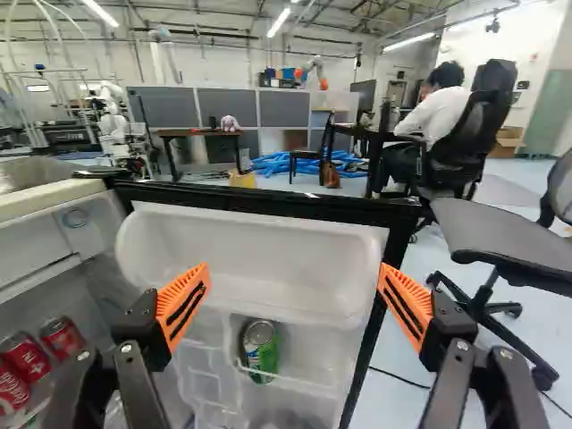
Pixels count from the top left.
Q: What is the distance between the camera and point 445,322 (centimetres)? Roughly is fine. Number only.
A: 11
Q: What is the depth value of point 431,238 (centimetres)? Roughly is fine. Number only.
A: 178
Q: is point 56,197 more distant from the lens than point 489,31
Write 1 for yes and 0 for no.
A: 0
